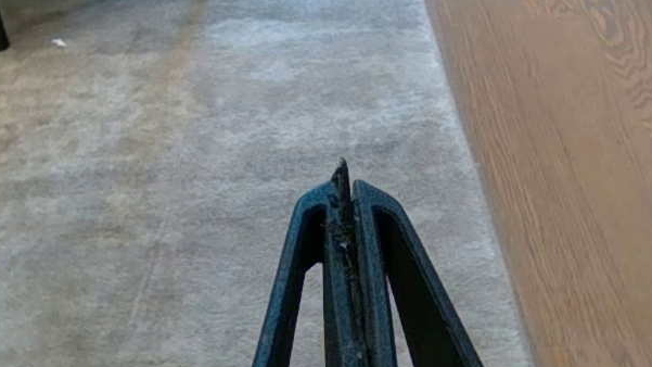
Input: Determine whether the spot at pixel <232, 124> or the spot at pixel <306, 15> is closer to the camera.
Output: The spot at pixel <232, 124>
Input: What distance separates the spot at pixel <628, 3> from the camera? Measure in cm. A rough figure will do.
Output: ~129 cm
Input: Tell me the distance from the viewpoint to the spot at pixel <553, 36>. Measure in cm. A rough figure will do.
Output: ~123 cm
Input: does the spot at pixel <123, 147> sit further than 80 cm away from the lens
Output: Yes
